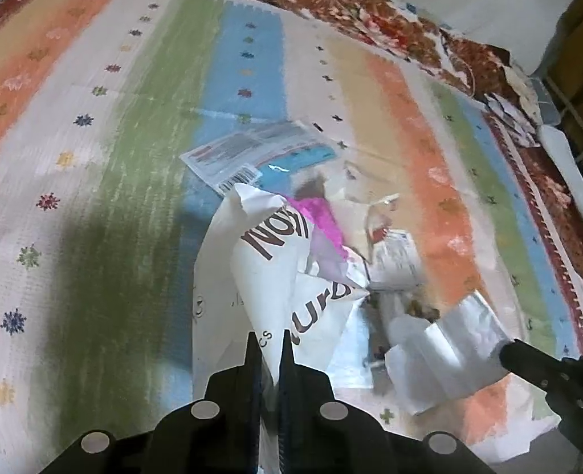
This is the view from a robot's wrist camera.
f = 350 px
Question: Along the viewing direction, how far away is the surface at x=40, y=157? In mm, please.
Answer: 289mm.

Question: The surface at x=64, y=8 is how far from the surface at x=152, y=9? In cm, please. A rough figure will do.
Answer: 17cm.

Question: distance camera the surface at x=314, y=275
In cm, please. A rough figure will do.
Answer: 16cm.

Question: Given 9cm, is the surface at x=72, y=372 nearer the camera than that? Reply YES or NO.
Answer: NO.

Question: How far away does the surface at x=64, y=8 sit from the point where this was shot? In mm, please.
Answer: 436mm.

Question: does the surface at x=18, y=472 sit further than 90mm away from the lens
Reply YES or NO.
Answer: YES.

